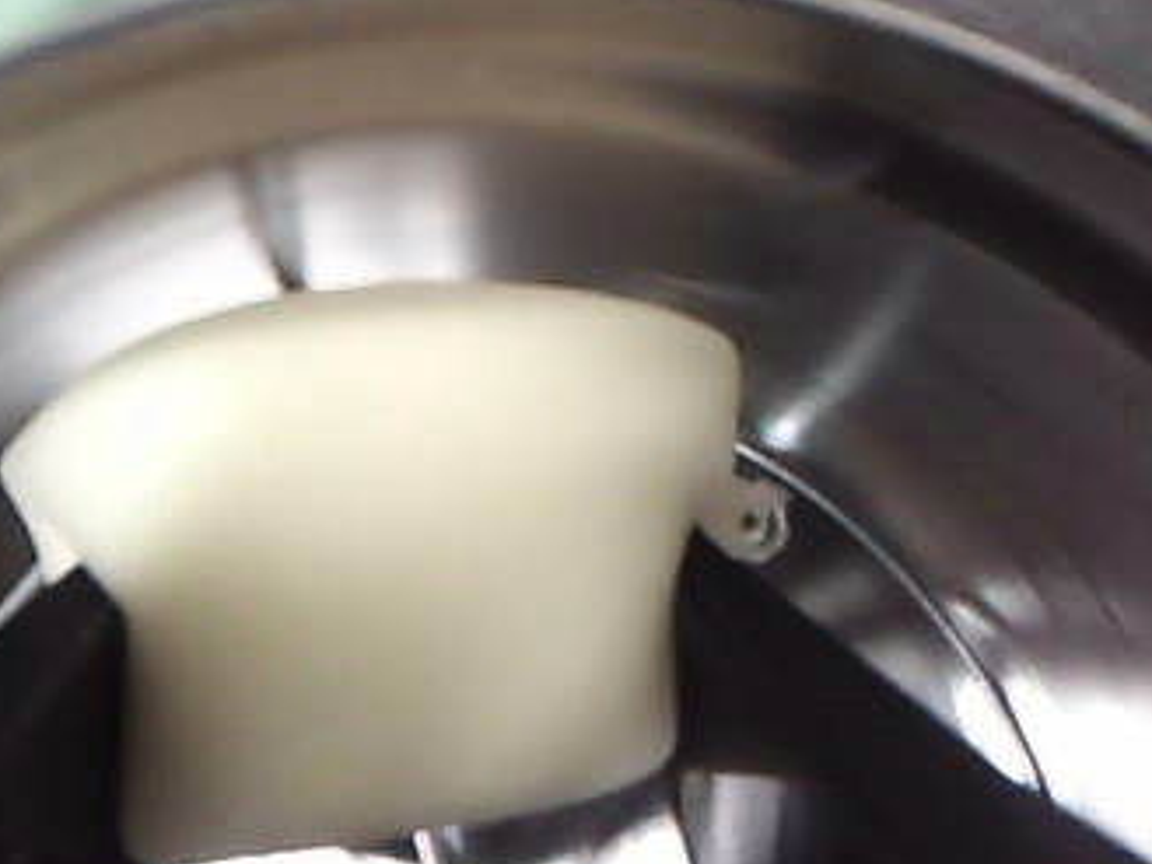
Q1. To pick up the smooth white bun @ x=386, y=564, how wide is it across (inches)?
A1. 1.8 in.

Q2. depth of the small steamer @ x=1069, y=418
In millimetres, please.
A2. 108 mm.

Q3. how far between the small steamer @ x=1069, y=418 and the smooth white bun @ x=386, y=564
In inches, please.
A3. 1.9 in.

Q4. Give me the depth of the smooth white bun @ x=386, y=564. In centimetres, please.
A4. 9.8 cm.

